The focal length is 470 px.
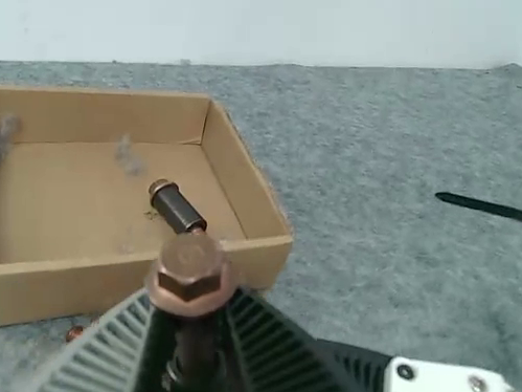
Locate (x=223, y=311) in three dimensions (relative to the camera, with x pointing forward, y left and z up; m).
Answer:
(0.113, 0.009, -0.028)

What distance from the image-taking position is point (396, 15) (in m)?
0.556

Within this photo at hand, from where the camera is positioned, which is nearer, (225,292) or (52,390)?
(52,390)

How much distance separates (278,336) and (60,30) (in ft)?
1.271

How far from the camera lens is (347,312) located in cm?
28.5

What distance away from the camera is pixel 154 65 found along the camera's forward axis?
1.464 feet

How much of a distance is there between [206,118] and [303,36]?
0.220 meters

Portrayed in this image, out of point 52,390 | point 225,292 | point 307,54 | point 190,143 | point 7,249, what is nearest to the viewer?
point 52,390

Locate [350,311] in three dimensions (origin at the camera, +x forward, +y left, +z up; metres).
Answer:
(0.287, -0.054, -0.070)

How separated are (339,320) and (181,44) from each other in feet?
1.012

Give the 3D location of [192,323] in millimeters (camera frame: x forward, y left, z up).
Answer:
(112, 16, -31)

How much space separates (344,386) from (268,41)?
461mm

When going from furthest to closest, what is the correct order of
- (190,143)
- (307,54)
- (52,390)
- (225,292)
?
(307,54)
(190,143)
(225,292)
(52,390)

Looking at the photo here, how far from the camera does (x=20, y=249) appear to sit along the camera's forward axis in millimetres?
252

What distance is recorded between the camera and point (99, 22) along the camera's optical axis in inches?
16.07

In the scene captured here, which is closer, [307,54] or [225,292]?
[225,292]

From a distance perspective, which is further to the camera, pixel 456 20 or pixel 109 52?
pixel 456 20

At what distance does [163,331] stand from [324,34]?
479 mm

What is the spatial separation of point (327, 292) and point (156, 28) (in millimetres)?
290

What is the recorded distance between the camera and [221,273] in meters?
0.111

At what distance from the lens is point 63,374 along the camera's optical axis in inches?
3.32

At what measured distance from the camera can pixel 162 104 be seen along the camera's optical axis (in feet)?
1.064

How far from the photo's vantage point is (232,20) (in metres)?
0.466
